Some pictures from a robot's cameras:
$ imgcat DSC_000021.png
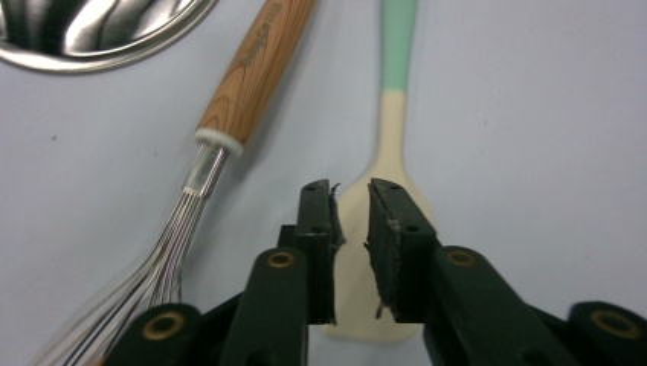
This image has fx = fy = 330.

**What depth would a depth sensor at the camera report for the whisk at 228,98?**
approx. 5.3 inches

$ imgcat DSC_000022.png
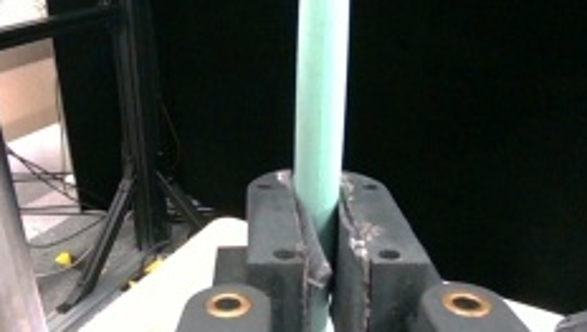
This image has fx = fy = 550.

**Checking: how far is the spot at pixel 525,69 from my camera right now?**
approx. 45.1 inches

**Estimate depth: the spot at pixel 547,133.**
approx. 46.1 inches

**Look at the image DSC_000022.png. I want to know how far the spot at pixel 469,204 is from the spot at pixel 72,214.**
approx. 57.6 inches

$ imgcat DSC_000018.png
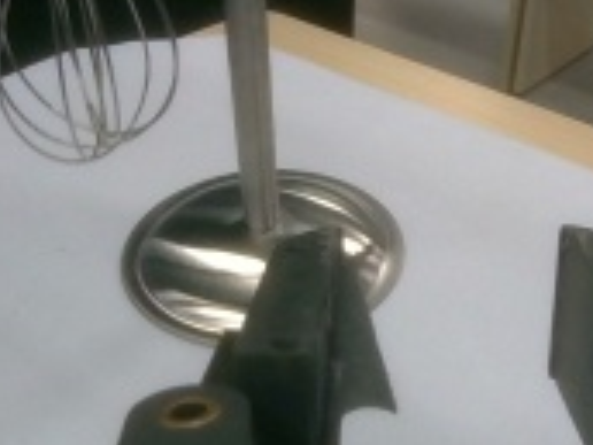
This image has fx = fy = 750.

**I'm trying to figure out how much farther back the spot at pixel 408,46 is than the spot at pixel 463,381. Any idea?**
approx. 71.9 inches

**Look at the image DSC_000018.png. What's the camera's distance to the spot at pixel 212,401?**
approx. 2.9 inches

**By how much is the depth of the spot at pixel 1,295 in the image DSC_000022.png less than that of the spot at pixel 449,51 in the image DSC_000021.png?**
1.6 inches

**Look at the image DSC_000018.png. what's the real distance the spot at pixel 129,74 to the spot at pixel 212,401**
approx. 20.8 inches

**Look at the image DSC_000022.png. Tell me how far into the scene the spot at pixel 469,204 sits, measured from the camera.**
approx. 51.4 inches

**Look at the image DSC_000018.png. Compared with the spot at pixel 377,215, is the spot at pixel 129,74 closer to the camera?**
nope

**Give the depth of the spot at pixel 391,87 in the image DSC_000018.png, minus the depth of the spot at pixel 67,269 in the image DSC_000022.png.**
-45.2 inches

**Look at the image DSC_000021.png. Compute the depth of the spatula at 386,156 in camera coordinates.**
approx. 5.7 inches

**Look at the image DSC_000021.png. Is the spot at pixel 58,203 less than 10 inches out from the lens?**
yep

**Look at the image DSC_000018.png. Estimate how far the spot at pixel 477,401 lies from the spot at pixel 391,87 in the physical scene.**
approx. 13.1 inches

